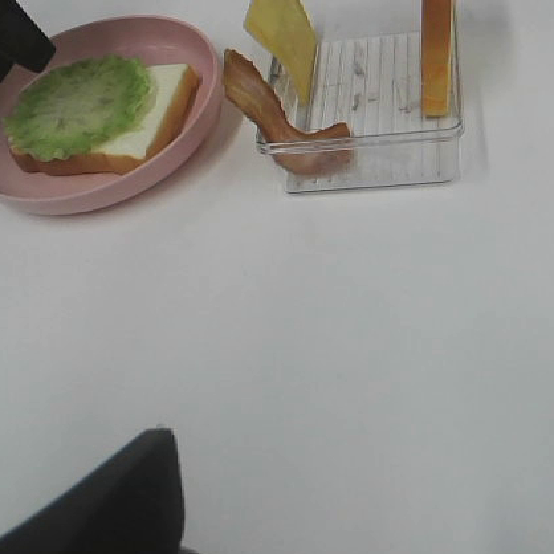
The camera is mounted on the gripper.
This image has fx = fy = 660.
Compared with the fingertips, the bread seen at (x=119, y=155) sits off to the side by 0.167 meters to the left.
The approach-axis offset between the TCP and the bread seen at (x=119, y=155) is 0.376 meters.
